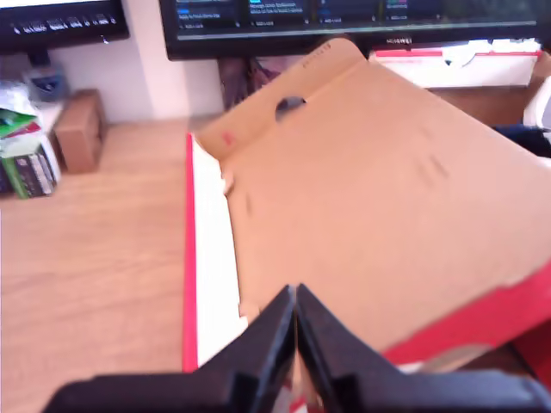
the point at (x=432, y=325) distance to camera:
18.3 cm
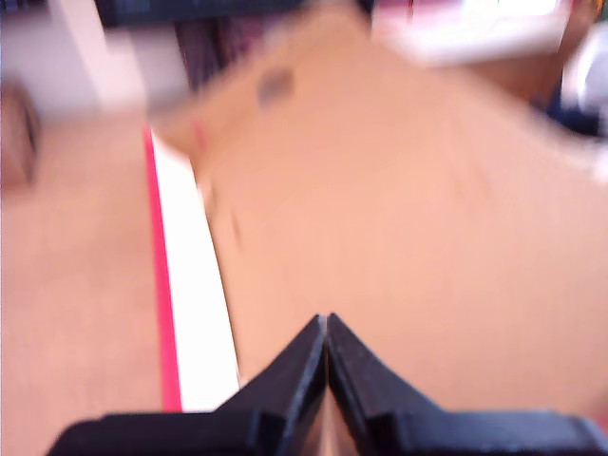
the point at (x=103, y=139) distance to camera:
50.4 cm
